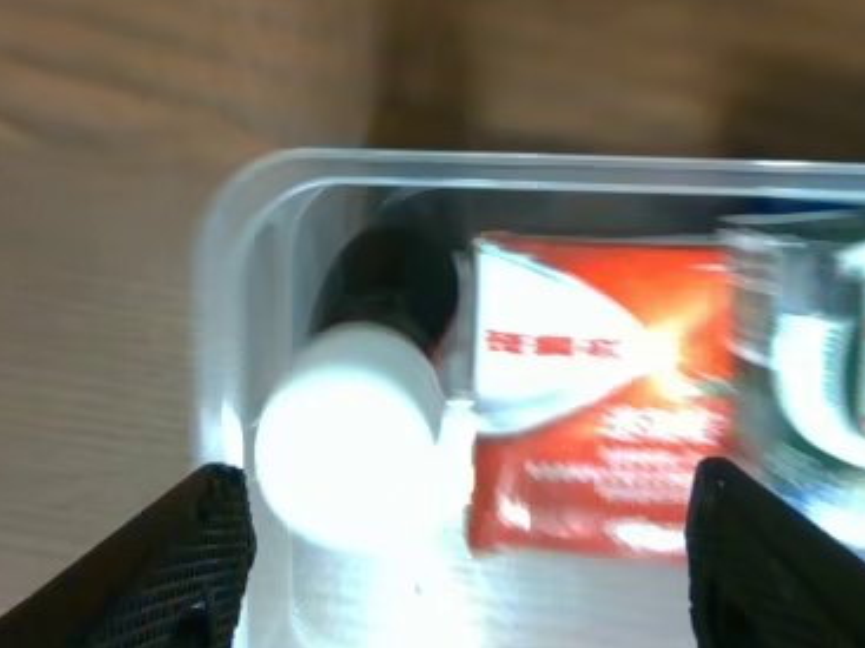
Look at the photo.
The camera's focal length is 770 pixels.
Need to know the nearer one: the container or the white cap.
white cap
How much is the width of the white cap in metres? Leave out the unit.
0.028
